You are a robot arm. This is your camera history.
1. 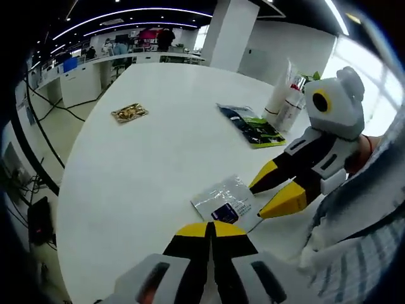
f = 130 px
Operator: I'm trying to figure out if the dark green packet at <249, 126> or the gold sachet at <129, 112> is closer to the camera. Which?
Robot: It looks like the gold sachet is nearer.
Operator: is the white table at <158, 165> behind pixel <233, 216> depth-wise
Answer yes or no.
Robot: yes
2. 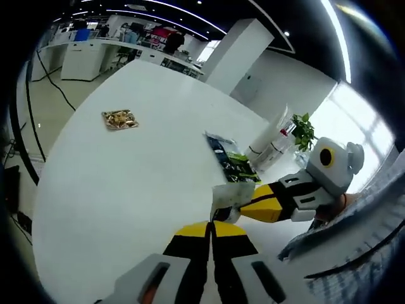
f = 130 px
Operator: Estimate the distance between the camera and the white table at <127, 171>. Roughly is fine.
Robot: It's about 144 millimeters away.
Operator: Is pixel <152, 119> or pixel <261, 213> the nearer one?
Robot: pixel <261, 213>
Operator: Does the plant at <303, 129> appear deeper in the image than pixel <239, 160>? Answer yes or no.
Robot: yes
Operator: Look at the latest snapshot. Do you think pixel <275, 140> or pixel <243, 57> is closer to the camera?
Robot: Going with pixel <275, 140>.
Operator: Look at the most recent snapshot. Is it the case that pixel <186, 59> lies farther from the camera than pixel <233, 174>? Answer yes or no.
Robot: yes
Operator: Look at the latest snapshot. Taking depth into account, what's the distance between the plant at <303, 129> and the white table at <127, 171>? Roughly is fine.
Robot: Looks like 1229 millimeters.
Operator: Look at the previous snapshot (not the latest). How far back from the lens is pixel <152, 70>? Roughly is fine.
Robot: Pixel <152, 70> sits about 487 millimeters away.
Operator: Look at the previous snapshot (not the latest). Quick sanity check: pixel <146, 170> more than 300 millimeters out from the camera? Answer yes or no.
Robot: no
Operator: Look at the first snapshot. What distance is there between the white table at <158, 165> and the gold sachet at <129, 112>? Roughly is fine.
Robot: About 147 millimeters, straight-line.
